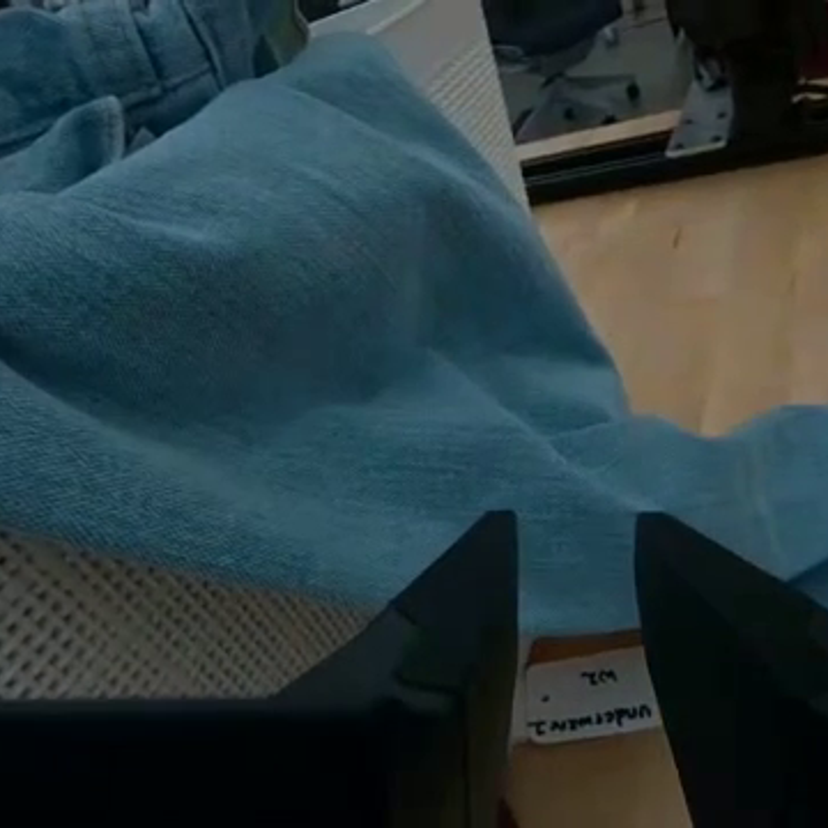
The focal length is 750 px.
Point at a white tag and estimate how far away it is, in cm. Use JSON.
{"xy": [587, 693], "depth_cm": 28.5}
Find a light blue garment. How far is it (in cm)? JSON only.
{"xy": [182, 332], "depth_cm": 13.5}
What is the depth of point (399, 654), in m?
0.065
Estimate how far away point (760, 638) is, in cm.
6.9
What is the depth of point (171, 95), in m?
0.191
